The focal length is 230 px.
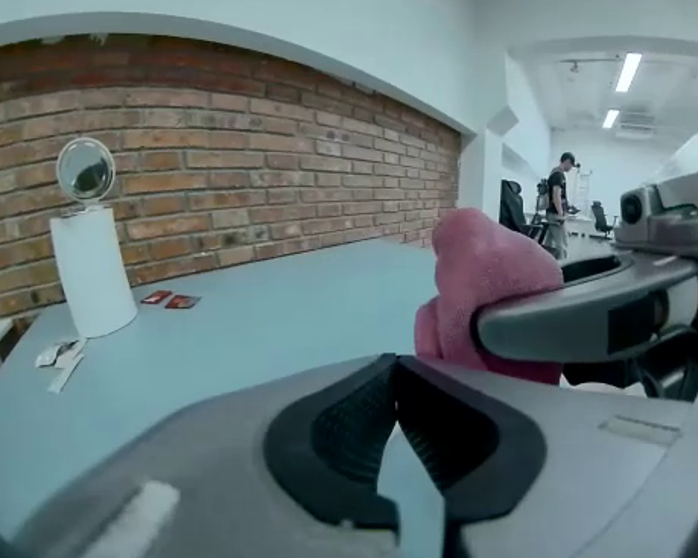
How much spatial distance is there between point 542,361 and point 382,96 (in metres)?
1.160

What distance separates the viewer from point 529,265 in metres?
0.089

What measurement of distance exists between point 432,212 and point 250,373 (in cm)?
131.7

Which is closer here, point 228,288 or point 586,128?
point 228,288

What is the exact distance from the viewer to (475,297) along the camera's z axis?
0.324ft

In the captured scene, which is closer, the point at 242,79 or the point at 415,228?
the point at 242,79

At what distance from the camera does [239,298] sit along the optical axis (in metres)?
0.503

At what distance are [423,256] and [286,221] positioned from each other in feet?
1.610

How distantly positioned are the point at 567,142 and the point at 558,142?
0.643ft

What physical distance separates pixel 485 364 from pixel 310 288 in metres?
0.479

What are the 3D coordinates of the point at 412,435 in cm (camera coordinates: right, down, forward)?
(2.8, 7.7, 10.0)

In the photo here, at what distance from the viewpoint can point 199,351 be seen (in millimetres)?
334

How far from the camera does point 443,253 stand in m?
0.119

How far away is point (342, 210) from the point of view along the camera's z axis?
0.903 metres

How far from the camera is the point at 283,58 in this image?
0.562m

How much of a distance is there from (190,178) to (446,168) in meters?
1.387

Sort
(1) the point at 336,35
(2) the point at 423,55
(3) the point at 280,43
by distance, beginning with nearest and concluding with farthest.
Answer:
1. (3) the point at 280,43
2. (1) the point at 336,35
3. (2) the point at 423,55

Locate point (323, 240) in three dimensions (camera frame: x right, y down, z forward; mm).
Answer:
(-102, -146, 886)

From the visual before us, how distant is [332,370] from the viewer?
0.326 ft

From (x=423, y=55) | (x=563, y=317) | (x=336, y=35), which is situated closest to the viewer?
(x=563, y=317)

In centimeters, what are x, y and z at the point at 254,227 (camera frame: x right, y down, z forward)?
(-30.4, -15.8, 71.3)

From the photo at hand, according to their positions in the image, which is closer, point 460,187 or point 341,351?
point 341,351

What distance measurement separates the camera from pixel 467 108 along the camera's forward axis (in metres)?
1.091
